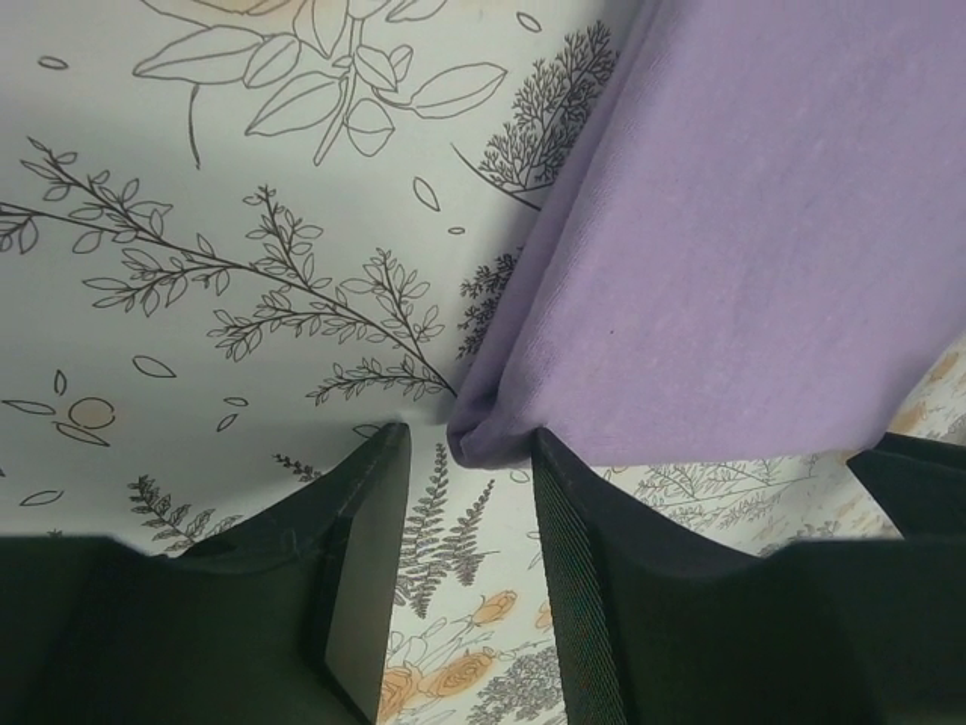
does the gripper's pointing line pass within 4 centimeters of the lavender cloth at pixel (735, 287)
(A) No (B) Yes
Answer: A
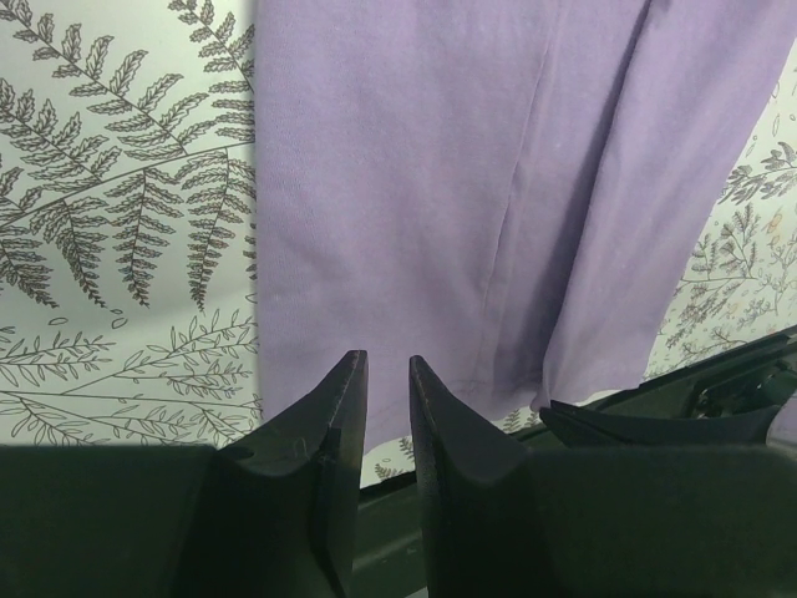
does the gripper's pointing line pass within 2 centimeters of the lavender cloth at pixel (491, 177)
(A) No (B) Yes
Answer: A
